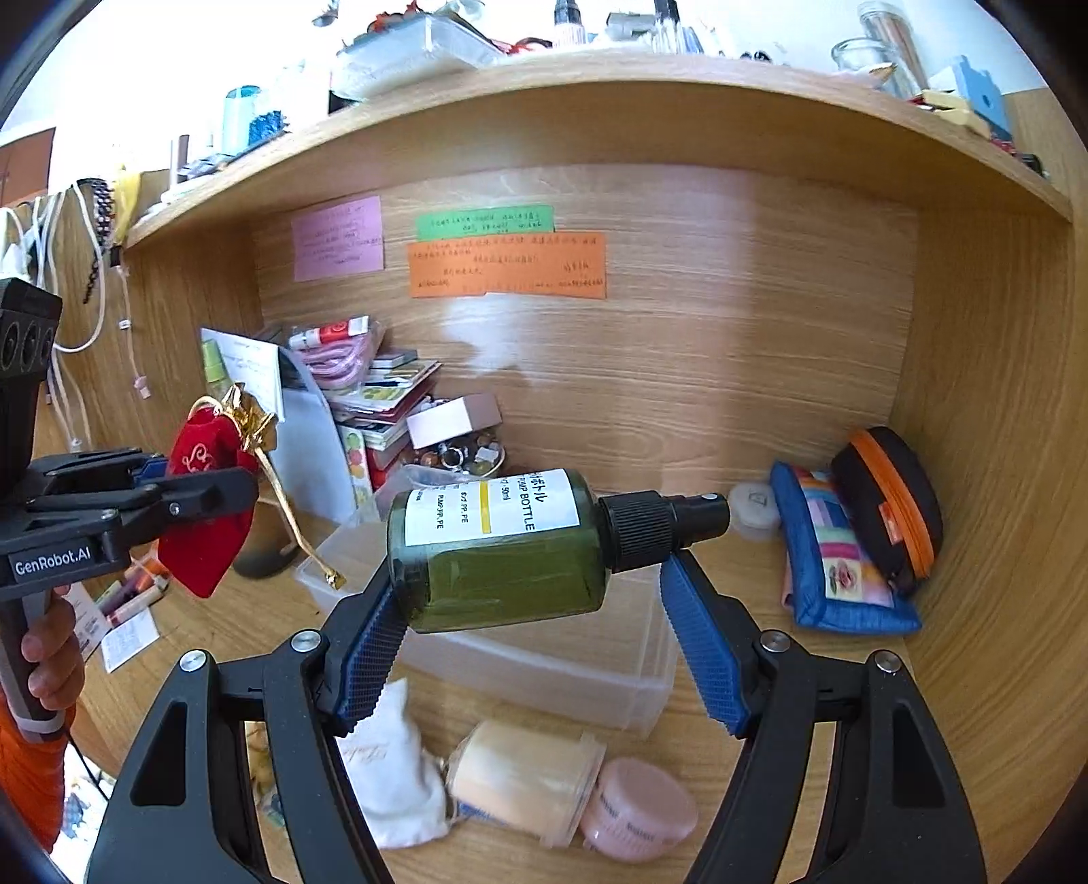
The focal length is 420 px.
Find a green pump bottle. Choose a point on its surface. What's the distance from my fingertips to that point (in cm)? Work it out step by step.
Where the fingertips would meet: pixel (540, 567), depth ≈ 12.9 cm
Green pump bottle: pixel (515, 547), depth ≈ 9.4 cm
Forward = object depth − fingertip depth = 9.4 − 12.9 = -3.5 cm
Right of the fingertips ≈ -0.6 cm
Down from the fingertips ≈ -1.5 cm
Distance = √(forward² + right² + down²) = √((-3.5)² + (-0.6)² + (-1.5)²) = 3.9 cm
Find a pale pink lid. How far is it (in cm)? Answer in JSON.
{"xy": [625, 796], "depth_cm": 14.2}
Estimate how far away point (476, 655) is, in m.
0.22
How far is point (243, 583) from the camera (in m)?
0.33
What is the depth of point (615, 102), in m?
0.15
